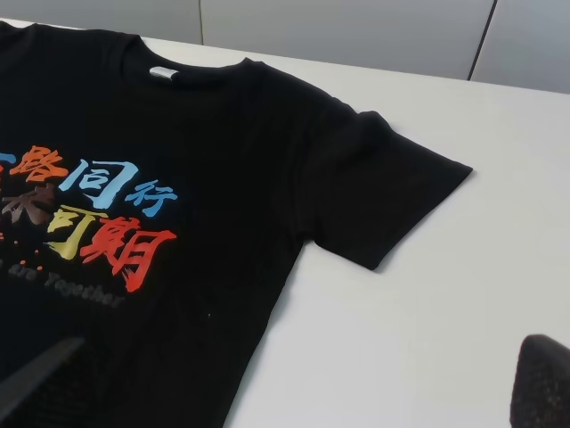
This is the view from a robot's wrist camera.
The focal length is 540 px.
the point at (110,322) distance from lens: 0.412 metres
estimated depth of the point at (84,112): 0.579 metres
additional distance the point at (296,293) beyond the point at (180,399): 0.063 metres
